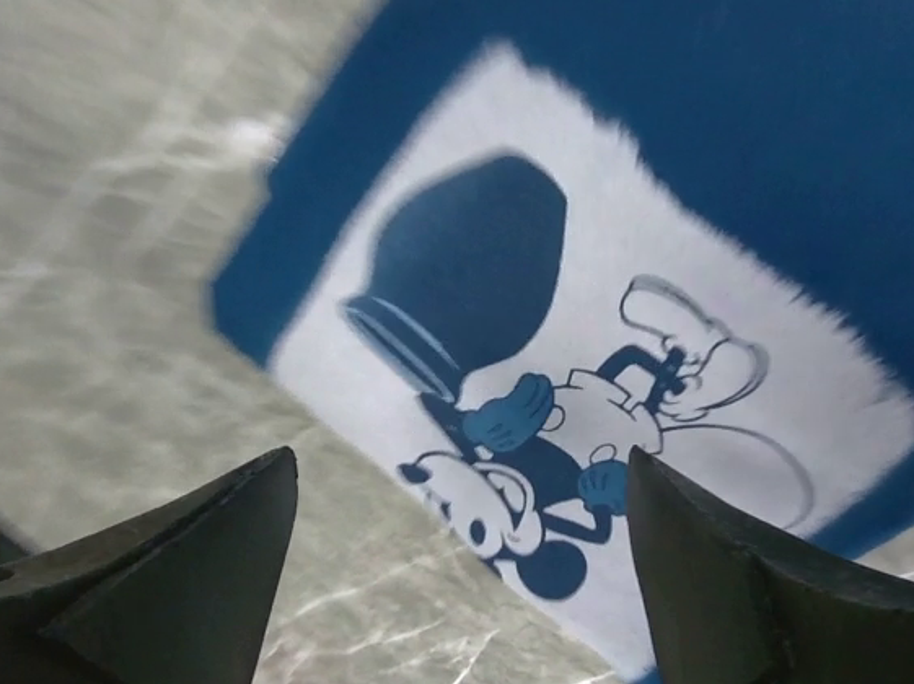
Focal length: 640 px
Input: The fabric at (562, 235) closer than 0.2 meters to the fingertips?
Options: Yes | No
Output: Yes
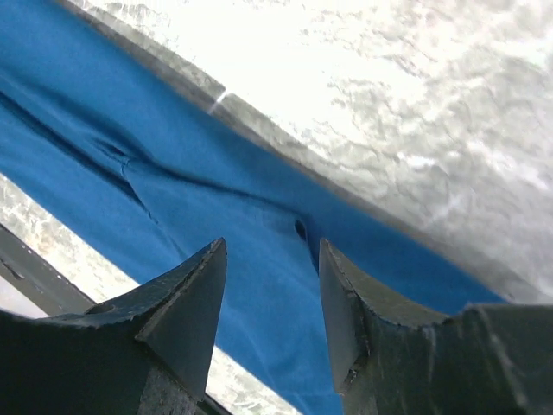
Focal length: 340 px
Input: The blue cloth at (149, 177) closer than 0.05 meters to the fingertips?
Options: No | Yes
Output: No
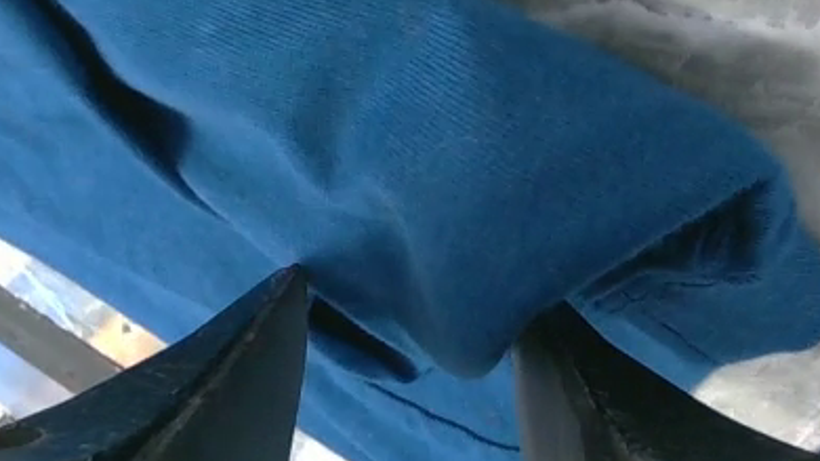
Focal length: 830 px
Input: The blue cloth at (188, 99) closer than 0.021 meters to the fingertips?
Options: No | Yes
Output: No
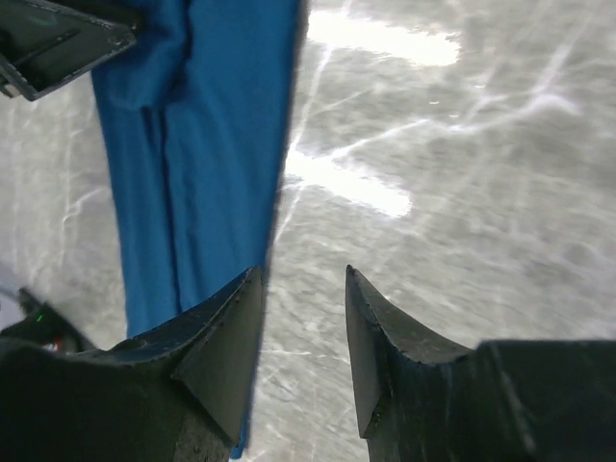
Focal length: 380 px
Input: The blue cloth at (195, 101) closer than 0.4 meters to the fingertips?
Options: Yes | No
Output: Yes
